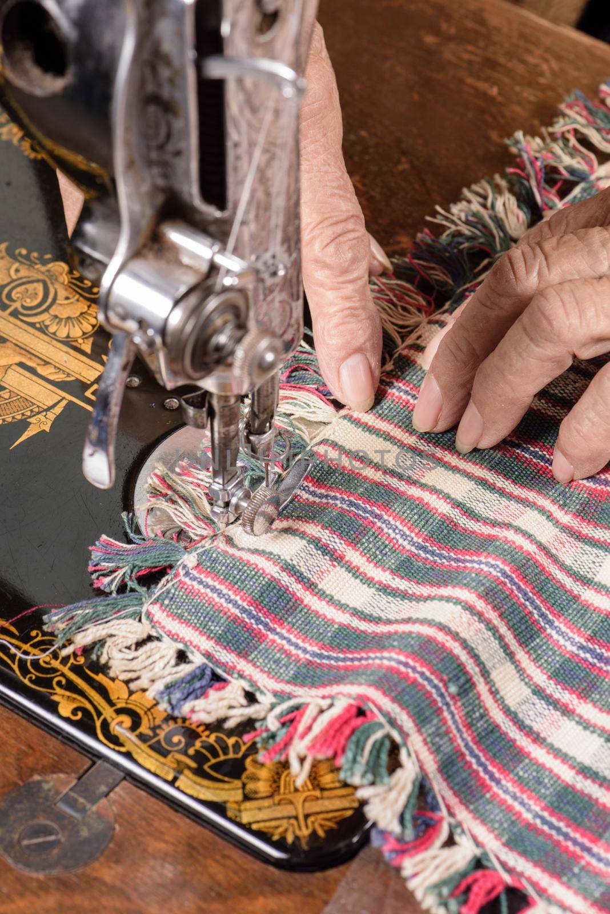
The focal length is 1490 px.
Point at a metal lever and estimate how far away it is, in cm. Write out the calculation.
Location: (108, 413)
Edges: (93, 484), (124, 333)
Size in the image = √((124 − 93)² + (484 − 333)²) = 154 px
Physical size ≈ 3.8 cm
Depth = focal length × physical size ÷ size in the image = 1490 × 3.8 ÷ 154 = 36.8 cm
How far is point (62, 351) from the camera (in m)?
0.480
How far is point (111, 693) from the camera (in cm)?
39.8
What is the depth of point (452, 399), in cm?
46.2
